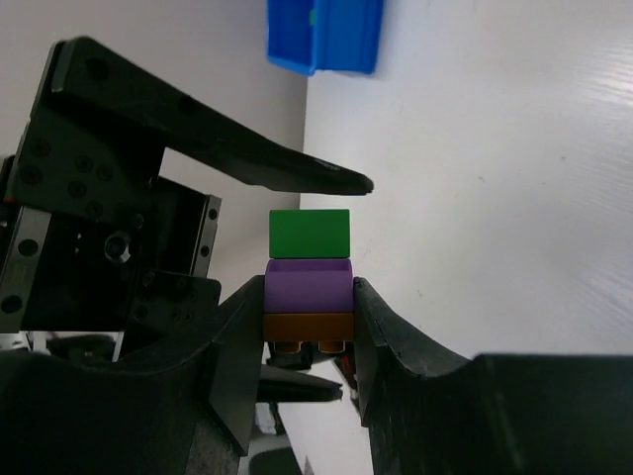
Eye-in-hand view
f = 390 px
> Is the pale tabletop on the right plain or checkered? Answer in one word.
Plain
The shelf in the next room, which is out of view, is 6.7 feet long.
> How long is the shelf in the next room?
The shelf in the next room is 6.7 feet long.
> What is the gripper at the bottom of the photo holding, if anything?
It is holding a small stack of colored blocks between its fingers.
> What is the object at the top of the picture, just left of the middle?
A blue plastic bin
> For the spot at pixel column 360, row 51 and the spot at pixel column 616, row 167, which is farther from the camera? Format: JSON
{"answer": "spot at pixel column 360, row 51"}
